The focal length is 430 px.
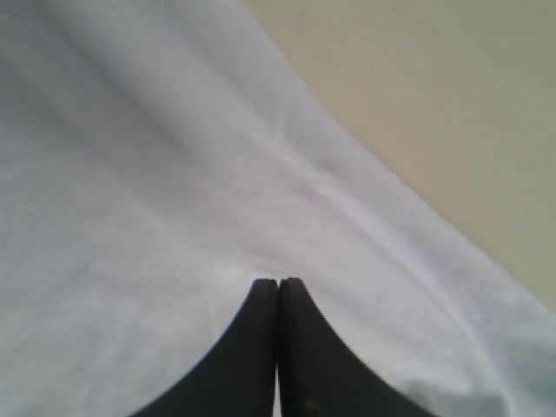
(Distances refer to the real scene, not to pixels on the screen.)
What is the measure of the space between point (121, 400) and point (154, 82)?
13.3 centimetres

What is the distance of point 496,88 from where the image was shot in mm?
204

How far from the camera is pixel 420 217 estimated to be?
0.187 m

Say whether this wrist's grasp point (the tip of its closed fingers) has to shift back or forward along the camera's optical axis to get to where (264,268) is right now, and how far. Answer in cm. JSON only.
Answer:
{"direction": "forward", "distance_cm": 6.0}

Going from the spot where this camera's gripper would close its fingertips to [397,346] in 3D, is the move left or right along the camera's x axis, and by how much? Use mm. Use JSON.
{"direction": "right", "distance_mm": 49}

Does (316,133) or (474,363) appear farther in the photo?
(316,133)

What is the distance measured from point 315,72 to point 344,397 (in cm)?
16.5

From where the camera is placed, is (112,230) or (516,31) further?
(516,31)

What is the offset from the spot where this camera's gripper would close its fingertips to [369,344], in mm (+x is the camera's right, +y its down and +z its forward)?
(38, 29, 53)

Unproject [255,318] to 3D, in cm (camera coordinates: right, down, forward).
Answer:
(-0.4, 2.7, 9.2)

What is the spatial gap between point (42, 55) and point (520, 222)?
0.227 metres

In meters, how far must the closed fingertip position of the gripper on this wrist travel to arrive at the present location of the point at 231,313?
0.061

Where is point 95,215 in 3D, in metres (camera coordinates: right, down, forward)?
(-0.079, 0.010, 0.187)

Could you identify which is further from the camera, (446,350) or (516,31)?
(516,31)

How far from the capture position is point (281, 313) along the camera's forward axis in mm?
96

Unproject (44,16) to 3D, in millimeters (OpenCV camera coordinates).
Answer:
(-108, -81, 201)

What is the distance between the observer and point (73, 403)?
167 millimetres

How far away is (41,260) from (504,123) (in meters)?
0.213

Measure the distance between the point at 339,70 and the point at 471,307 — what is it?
0.394ft

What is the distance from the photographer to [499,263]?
182 mm

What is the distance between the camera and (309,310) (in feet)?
0.316

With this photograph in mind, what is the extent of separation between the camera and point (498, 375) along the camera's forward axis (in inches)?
6.67

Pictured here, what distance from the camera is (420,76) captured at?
206 mm

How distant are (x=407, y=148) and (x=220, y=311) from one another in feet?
0.360

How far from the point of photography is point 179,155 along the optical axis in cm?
19.0
